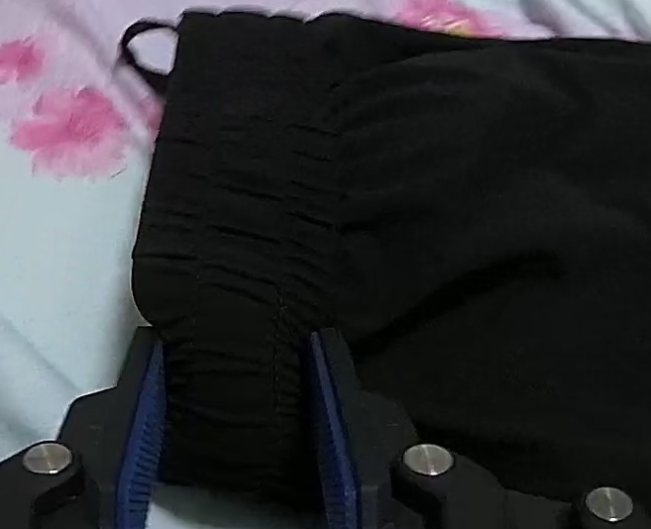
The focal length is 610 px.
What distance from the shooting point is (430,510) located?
0.252ft

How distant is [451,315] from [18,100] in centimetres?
16.0

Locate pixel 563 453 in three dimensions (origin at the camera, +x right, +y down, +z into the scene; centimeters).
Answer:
(6.5, 5.1, 14.9)

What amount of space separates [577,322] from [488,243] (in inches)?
1.55

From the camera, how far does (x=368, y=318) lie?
0.486 feet

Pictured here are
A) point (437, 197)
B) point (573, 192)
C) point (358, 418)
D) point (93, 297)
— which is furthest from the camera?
point (573, 192)

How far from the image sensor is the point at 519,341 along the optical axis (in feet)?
0.536

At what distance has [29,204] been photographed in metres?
0.162

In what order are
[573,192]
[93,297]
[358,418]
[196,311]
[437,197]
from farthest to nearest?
[573,192], [437,197], [93,297], [196,311], [358,418]

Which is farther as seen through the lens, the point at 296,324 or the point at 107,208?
the point at 107,208

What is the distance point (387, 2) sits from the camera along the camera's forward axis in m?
0.286

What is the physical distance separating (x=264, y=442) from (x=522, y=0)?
1.022ft

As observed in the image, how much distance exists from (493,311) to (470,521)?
9.8 cm

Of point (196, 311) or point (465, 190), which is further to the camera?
point (465, 190)

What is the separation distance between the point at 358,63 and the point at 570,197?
0.274 ft

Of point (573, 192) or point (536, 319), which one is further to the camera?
point (573, 192)

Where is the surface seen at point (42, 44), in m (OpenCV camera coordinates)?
(-0.110, -0.086, 0.209)

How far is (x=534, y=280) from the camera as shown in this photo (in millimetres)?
174

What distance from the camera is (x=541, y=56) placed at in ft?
0.744

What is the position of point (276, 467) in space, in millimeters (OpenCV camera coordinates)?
(-9, 43, 124)

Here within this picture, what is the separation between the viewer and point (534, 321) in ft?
0.551

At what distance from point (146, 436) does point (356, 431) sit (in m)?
0.033

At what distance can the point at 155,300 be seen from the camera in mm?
126
